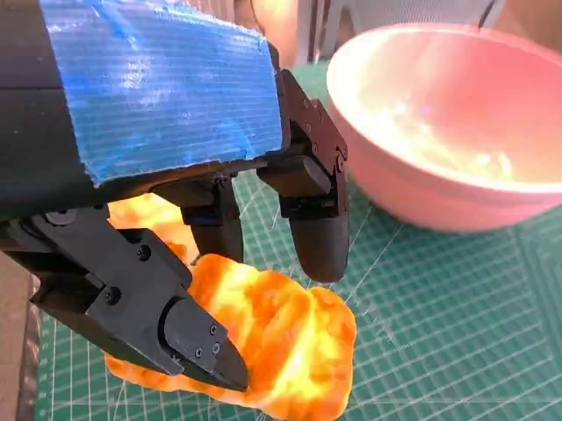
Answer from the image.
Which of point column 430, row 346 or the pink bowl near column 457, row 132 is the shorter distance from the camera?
That would be point column 430, row 346.
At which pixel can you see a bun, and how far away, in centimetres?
I'd need a view that shows the bun, and this one doesn't.
